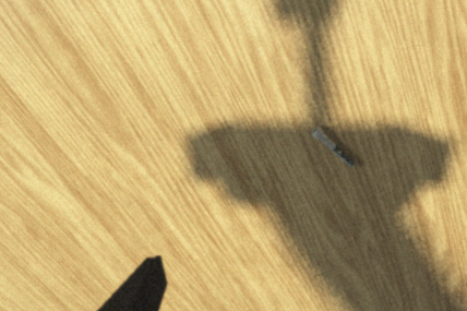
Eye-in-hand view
**Is the gripper lined up with the bolt to within 19 mm?**
No.

**Is the gripper lined up with the spot at pixel 222,9 to within 30 mm?**
No.

**Tell me the along-axis distance from the gripper's tips to the bolt. Measure in millimeters.**
152 mm.

